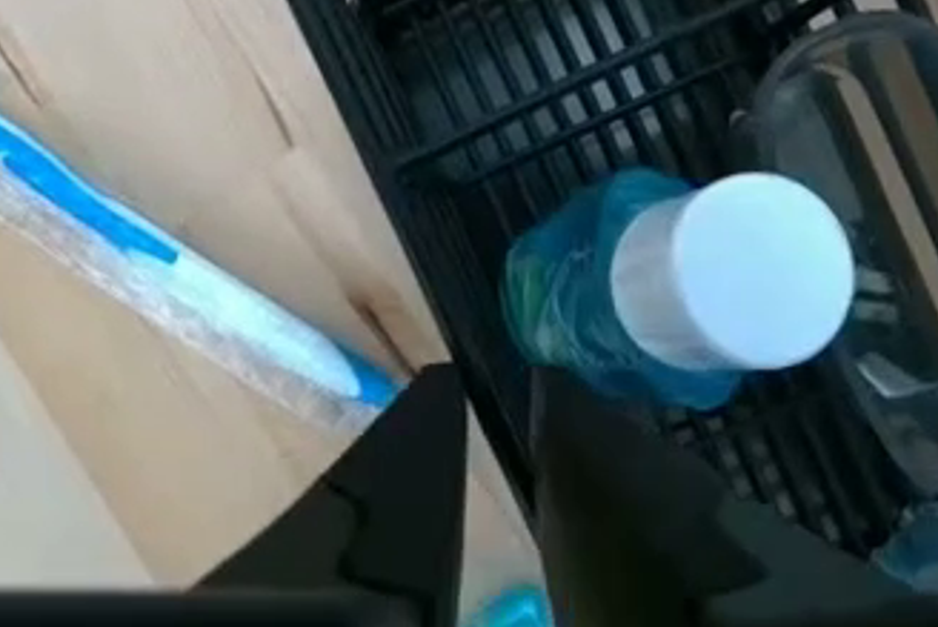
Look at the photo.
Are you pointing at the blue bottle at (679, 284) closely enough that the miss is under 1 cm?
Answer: no
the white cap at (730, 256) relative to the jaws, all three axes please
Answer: 2.5 cm to the right, 1.8 cm up and 0.1 cm forward to reach the white cap at (730, 256).
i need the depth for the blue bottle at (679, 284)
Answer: Close to 10.5 cm.
